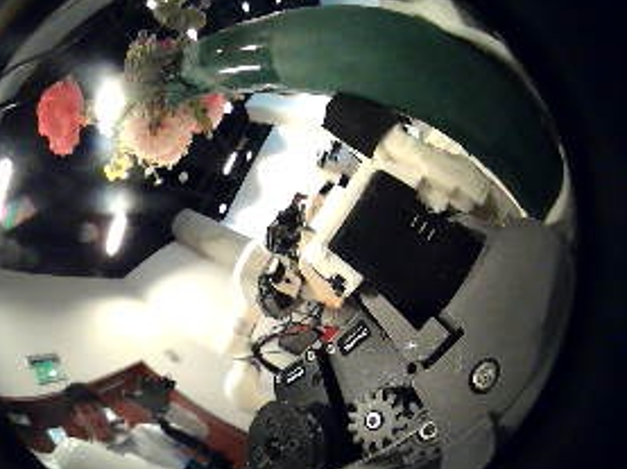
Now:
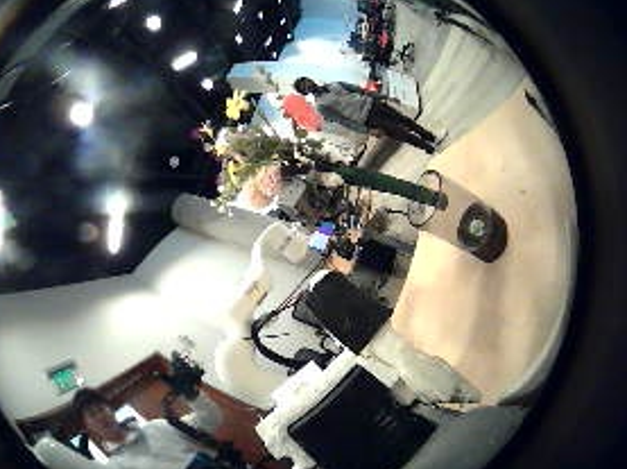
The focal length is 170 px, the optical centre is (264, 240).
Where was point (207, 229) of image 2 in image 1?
[204, 248]
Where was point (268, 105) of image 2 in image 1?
[278, 137]
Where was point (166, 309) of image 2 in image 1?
[155, 320]
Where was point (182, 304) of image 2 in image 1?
[171, 318]
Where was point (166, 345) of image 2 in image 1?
[151, 356]
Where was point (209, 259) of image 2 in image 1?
[202, 277]
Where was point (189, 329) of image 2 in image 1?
[175, 343]
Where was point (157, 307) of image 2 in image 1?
[146, 316]
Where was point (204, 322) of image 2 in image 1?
[192, 339]
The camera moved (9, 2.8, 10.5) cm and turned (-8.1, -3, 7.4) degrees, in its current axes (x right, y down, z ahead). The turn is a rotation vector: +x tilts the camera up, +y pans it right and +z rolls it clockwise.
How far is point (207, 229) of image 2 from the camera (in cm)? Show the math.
In image 1: (204, 248)
Lens distortion: small
Without the rotation = (204, 248) rotated by (8.1, 3, -7.4) degrees = (214, 231)
Disparity in x = 214 - 207 = 7 px, too small to triangulate
Depth ≈ 295.1 cm
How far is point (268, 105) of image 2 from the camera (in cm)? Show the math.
In image 1: (278, 137)
Lens distortion: too large to triangulate
Depth ≈ 390.0 cm
